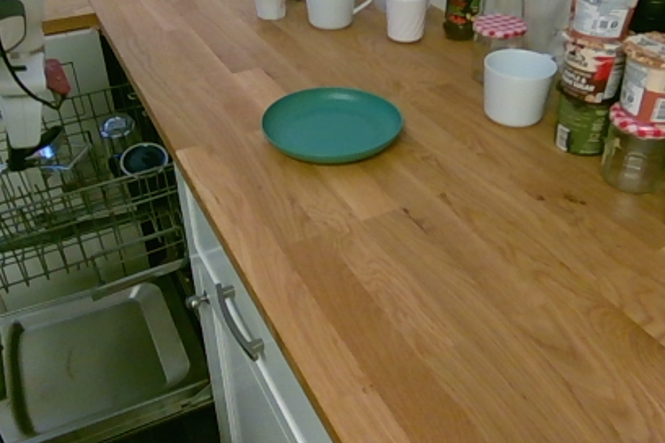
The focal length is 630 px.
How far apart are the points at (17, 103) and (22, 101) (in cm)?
0.7
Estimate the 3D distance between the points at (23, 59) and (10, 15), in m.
0.097
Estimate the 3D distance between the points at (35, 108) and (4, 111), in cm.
3.8
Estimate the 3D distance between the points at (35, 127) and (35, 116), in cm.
1.7
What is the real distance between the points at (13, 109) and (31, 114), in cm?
2.3
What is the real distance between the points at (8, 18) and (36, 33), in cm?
8.9
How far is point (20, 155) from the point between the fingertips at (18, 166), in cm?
3.3
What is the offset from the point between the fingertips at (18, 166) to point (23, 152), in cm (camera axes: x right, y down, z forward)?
2.1, -2.3, -2.5
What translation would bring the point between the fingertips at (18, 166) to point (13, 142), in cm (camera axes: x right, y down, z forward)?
6.2, -3.6, -13.2
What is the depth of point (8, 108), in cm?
86.0
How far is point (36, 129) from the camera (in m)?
0.889
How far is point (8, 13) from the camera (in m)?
0.796
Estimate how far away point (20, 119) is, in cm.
87.1
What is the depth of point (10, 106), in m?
0.861
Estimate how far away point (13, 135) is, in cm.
87.7
